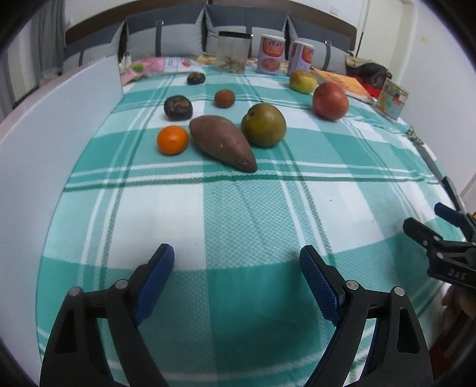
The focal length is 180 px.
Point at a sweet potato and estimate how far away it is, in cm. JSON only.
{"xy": [217, 136], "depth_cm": 16.0}
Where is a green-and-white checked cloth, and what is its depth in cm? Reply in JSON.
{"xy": [237, 316], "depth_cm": 9.6}
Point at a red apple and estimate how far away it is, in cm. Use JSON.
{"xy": [329, 98], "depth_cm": 23.5}
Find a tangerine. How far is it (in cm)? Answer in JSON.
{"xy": [172, 139], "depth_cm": 16.7}
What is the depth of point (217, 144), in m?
0.161
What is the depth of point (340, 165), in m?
0.198
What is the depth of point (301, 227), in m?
0.140
